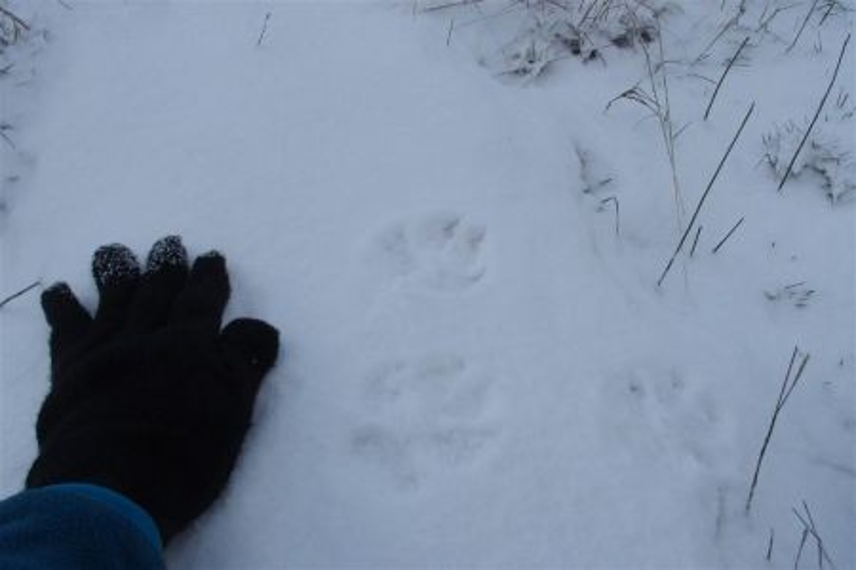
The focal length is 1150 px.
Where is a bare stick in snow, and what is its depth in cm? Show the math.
Position in the image: (704, 196)
Edges: (657, 285), (754, 103)
Span in the image = √((754 − 657)² + (285 − 103)²) = 206 px
True span ≈ 13.2 cm
Distance = focal length × true span / span in the image = 1150 × 13.2 / 206 = 73.7 cm
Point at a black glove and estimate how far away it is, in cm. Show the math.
Position in the image: (149, 382)
Edges: (164, 542), (172, 238)
Span in the image = √((172 − 164)² + (542 − 238)²) = 304 px
True span ≈ 18.3 cm
Distance = focal length × true span / span in the image = 1150 × 18.3 / 304 = 69.2 cm
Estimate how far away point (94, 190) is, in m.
0.779
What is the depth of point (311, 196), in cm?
76.9
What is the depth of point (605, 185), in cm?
78.7
